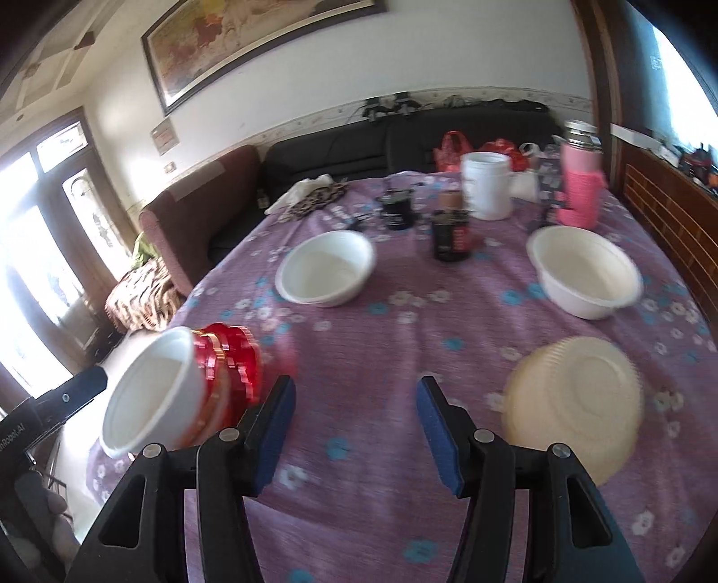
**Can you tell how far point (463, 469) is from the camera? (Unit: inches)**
2.7 in.

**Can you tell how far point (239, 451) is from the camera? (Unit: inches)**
2.7 in.

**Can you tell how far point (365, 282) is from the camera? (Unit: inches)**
14.8 in.

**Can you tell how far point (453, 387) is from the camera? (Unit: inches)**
9.2 in.

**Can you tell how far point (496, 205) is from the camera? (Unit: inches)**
15.5 in.

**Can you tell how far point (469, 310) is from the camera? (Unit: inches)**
11.6 in.

